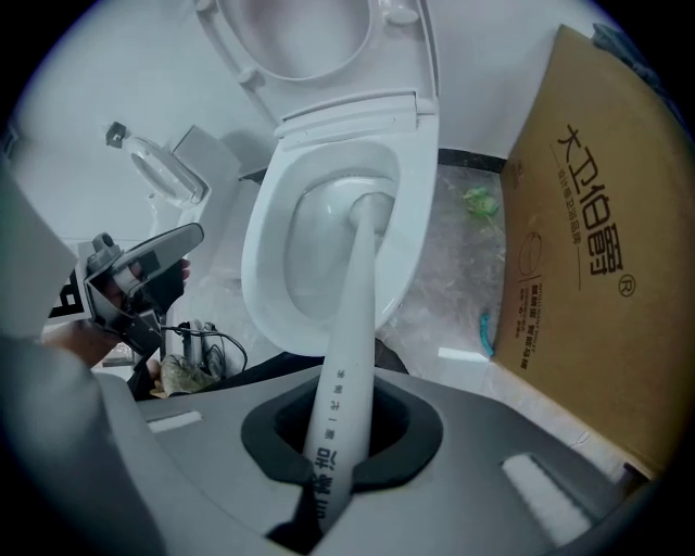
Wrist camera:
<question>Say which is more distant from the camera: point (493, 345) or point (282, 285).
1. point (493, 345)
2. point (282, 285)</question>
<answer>1</answer>
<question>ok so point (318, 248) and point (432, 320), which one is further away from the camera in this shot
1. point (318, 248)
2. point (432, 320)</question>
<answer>2</answer>
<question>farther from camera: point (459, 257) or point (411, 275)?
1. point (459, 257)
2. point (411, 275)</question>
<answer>1</answer>
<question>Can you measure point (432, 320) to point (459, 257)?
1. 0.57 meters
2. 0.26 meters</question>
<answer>2</answer>
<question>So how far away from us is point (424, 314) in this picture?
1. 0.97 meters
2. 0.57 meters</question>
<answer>2</answer>
